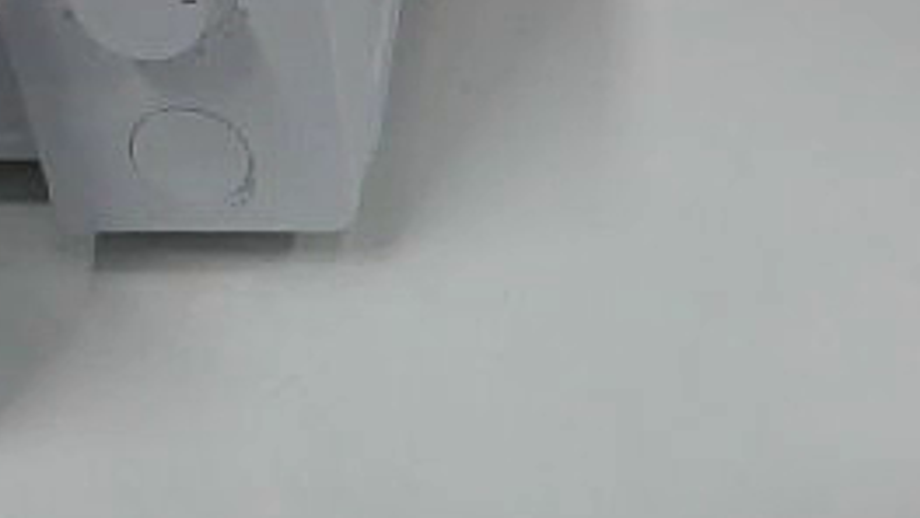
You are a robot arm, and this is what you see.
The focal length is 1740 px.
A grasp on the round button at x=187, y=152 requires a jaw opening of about 3 cm.
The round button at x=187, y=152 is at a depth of 51 cm.
